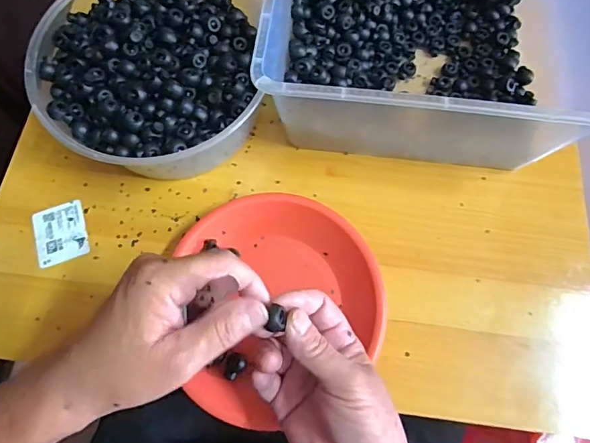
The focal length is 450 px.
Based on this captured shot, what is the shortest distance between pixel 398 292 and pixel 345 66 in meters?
0.233

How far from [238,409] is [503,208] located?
31.5 cm

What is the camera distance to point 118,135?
0.381m

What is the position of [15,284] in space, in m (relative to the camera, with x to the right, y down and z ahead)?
(-0.271, 0.059, 0.433)

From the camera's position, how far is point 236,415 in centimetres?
37.8

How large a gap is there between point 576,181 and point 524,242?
8.8 cm

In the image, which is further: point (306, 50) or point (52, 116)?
point (306, 50)

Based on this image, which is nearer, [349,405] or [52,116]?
[349,405]

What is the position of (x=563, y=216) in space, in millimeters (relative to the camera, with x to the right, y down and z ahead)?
(266, -7, 451)

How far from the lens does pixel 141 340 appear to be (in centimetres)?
26.3

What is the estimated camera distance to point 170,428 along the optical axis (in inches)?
17.64

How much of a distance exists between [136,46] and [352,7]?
23.0cm

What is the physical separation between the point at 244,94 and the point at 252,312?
0.213 metres

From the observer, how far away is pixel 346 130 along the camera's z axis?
431 mm

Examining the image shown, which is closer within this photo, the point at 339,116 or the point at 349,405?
the point at 349,405

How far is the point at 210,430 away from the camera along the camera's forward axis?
45.5 centimetres

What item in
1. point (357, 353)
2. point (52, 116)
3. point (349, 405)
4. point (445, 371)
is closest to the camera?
point (349, 405)

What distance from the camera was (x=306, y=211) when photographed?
435mm

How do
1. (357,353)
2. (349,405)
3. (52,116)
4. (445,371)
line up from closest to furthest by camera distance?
(349,405), (357,353), (52,116), (445,371)

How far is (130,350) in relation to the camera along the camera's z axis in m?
0.262

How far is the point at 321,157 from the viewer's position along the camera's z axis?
1.558 ft

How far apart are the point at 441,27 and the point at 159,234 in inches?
15.25

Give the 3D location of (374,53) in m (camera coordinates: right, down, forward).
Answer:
(0.086, -0.185, 0.473)
